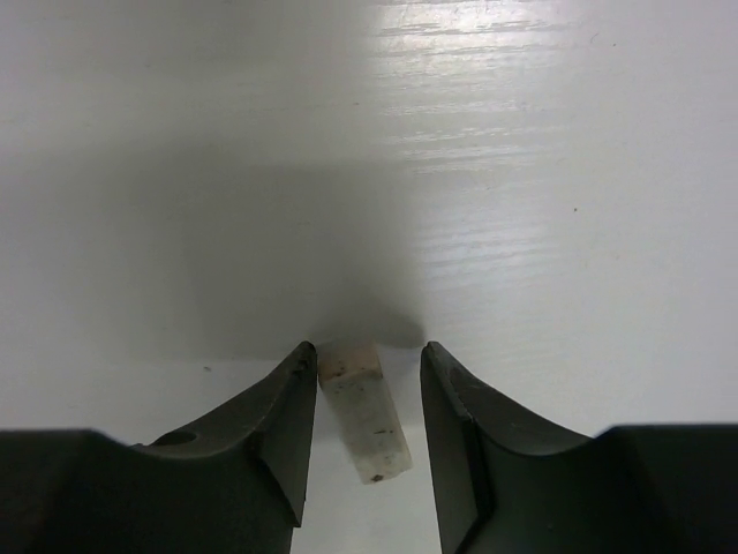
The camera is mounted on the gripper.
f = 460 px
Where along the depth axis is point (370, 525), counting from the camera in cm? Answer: ~19.8 centimeters
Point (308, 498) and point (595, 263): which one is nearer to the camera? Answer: Point (595, 263)
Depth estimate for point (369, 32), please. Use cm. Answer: ~10.8 centimeters
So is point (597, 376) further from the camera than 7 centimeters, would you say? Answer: Yep
